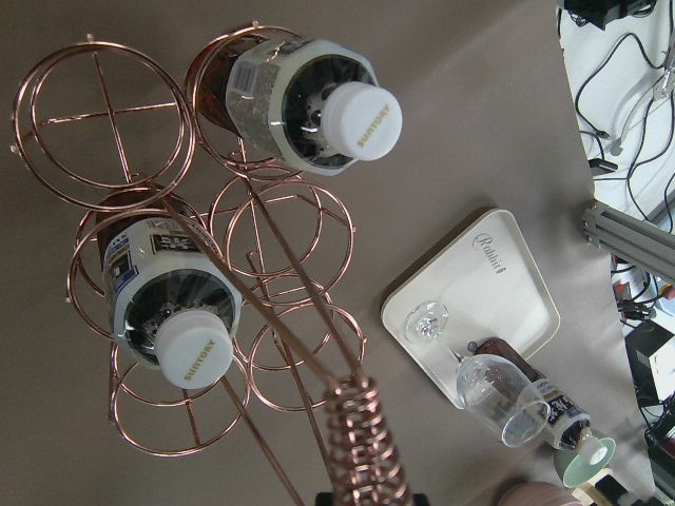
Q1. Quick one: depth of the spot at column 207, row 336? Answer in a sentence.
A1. The camera sees the spot at column 207, row 336 at a depth of 0.236 m.

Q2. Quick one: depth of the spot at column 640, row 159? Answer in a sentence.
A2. The camera sees the spot at column 640, row 159 at a depth of 0.939 m.

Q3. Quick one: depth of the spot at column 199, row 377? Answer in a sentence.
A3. The camera sees the spot at column 199, row 377 at a depth of 0.245 m.

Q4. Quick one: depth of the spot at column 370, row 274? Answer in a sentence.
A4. The camera sees the spot at column 370, row 274 at a depth of 0.605 m.

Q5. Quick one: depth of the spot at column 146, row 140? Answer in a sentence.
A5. The camera sees the spot at column 146, row 140 at a depth of 0.427 m.

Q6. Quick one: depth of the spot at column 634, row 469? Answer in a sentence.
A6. The camera sees the spot at column 634, row 469 at a depth of 1.298 m.

